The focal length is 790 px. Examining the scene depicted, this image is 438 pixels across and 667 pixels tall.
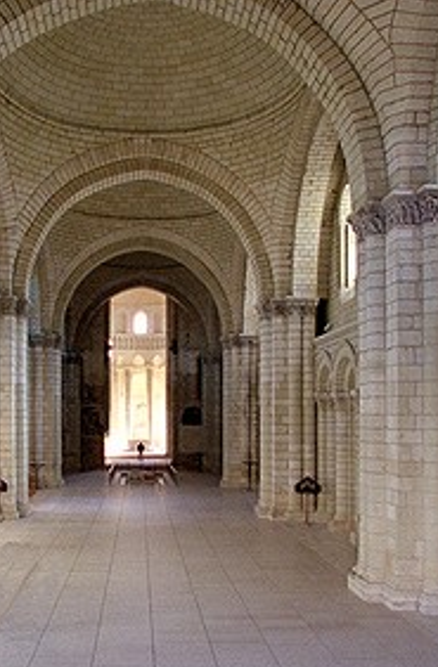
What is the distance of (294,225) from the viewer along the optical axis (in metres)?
19.3

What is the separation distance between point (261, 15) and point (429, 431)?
6300 millimetres

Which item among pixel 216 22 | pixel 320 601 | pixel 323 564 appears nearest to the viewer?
pixel 320 601

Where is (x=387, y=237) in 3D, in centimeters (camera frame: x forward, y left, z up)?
(1112, -223, 125)

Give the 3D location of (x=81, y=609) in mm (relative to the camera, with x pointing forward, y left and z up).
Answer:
(9660, 1735, -3501)

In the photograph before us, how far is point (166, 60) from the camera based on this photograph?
62.5 feet

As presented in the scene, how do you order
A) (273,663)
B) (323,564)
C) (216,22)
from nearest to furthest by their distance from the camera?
1. (273,663)
2. (323,564)
3. (216,22)

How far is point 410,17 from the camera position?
10.7 m

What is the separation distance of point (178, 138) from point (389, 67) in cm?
972

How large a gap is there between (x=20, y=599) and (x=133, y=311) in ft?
133

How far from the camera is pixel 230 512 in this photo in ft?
66.5

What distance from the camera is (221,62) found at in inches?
736

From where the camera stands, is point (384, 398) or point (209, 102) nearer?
point (384, 398)

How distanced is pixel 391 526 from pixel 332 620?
1.70 metres

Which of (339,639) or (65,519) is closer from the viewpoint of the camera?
(339,639)

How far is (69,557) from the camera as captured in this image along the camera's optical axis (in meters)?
13.4

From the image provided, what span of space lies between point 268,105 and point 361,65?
764 cm

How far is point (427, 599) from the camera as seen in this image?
395 inches

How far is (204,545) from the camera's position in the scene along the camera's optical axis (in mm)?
14890

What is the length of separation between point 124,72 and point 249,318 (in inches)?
409

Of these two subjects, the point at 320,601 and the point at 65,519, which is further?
the point at 65,519

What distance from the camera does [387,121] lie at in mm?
11246

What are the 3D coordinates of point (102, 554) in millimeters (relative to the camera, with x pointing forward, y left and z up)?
(13634, 2053, -3931)
